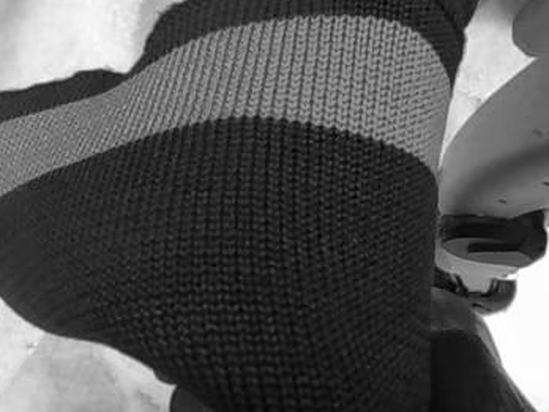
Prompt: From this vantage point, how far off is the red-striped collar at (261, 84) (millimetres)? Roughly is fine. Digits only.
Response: 64

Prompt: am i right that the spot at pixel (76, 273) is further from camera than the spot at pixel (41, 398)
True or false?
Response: False

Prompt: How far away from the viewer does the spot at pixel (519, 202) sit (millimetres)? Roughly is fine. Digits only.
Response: 403

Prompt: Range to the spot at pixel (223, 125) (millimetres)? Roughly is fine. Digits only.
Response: 63

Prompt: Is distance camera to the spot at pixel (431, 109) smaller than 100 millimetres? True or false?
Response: True

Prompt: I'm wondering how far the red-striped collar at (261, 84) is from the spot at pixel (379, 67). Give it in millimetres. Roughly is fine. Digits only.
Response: 12

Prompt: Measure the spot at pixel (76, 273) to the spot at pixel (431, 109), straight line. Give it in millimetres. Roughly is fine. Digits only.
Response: 40

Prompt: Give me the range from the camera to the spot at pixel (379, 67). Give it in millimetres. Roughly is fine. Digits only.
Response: 65

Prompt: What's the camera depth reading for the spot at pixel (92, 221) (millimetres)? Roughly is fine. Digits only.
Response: 65

